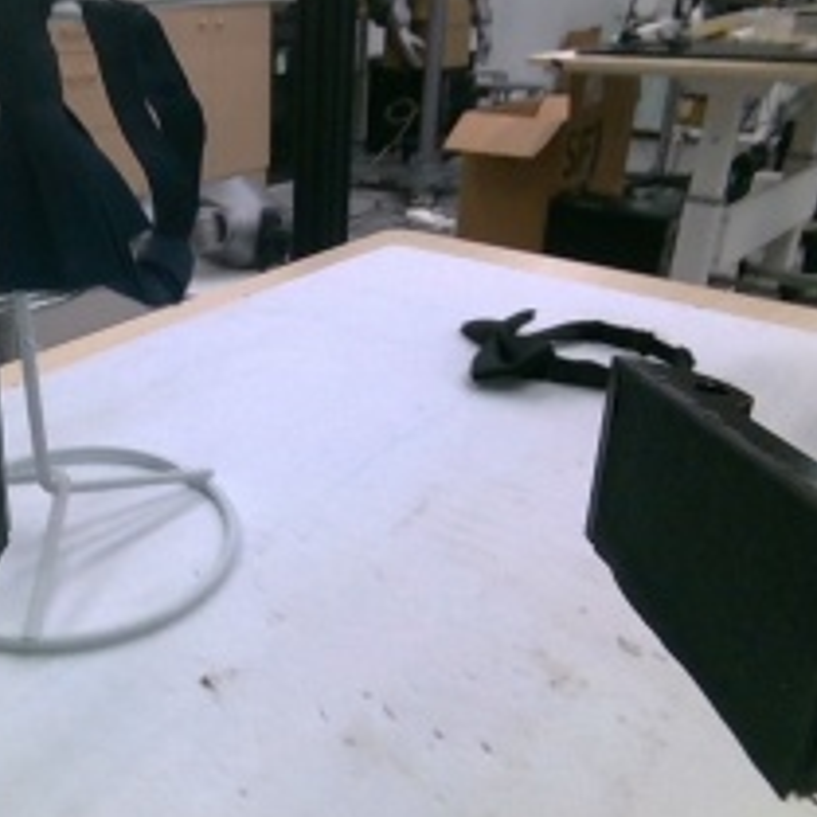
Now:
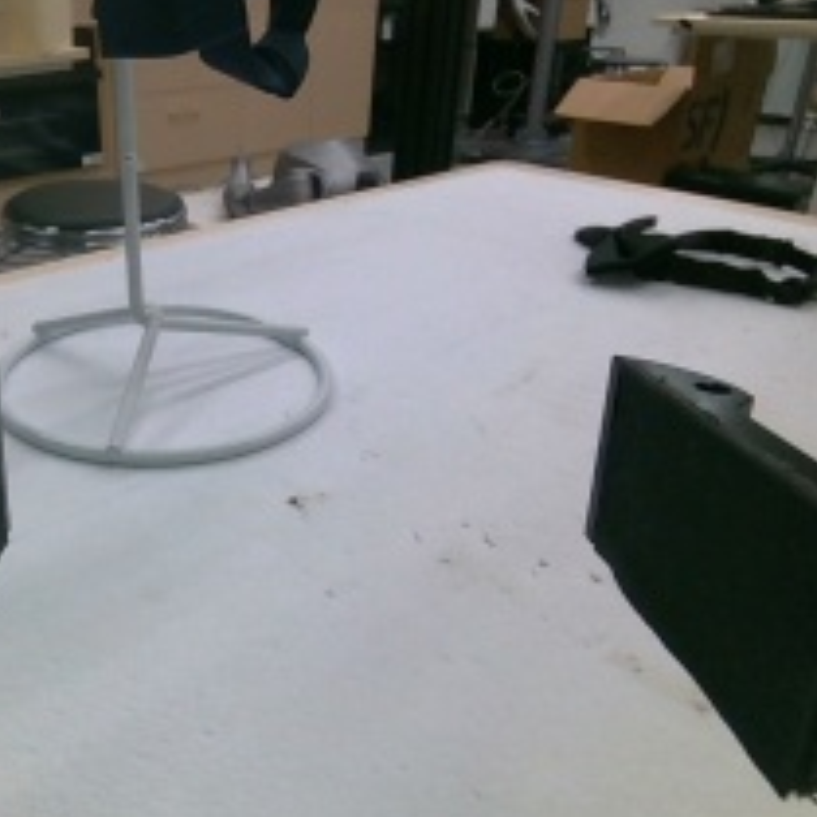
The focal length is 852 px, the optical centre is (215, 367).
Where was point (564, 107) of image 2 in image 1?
[453, 140]
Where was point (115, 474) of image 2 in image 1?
[32, 664]
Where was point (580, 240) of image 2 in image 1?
[467, 334]
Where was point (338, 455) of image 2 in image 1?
[246, 620]
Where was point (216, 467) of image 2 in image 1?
[131, 645]
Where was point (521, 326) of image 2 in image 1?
[414, 445]
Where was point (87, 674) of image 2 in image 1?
out of view
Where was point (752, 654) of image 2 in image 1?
on the gripper
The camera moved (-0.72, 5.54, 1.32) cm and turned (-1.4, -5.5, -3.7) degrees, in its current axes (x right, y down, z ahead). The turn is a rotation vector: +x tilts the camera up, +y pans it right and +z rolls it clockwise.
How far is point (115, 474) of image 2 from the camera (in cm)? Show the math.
In image 1: (32, 664)
Lens distortion: small
Corrected for the turn = (32, 664) rotated by (1.4, 5.5, 3.7) degrees = (100, 627)
Shift in y = 627 − 474 = 153 px
Pixels from centre = 627 − 367 = 260 px
Depth = (focal length × move down − pixels from centre × move ahead) ÷ shift = (852 × 5.54 − 260 × 1.32) ÷ 153 = (4720.08 − 343.2) ÷ 153 = 4376.88 ÷ 153 = 28.6 cm
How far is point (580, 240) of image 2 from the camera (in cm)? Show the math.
In image 1: (467, 334)
Lens distortion: small
Corrected for the turn = (467, 334) rotated by (1.4, 5.5, 3.7) degrees = (561, 331)
Shift in y = 331 − 240 = 91 px
Pixels from centre = 331 − 367 = -36 px
Depth = (focal length × move down − pixels from centre × move ahead) ÷ shift = (852 × 5.54 − (-36) × 1.32) ÷ 91 = (4720.08 − (-47.52)) ÷ 91 = 4767.6 ÷ 91 = 52.4 cm
